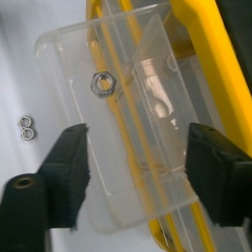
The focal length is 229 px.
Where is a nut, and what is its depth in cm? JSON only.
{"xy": [103, 83], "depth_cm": 19.8}
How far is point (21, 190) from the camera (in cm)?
6.3
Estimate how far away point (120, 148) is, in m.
0.422
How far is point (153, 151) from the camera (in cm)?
29.6
